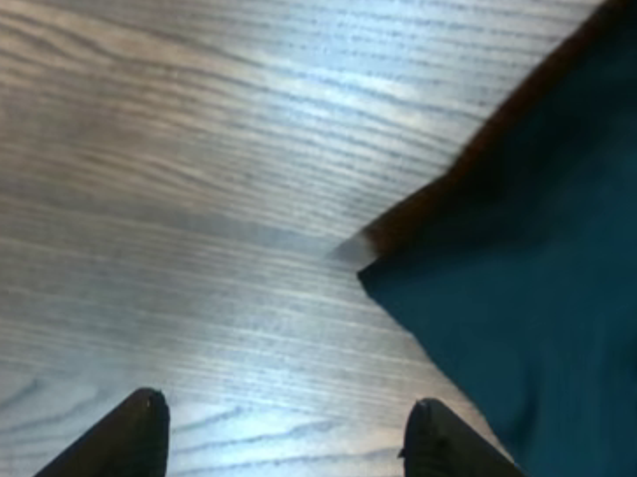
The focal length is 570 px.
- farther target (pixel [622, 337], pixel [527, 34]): pixel [622, 337]
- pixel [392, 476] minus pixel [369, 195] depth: 44mm
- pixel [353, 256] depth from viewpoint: 264mm
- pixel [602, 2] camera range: 249mm
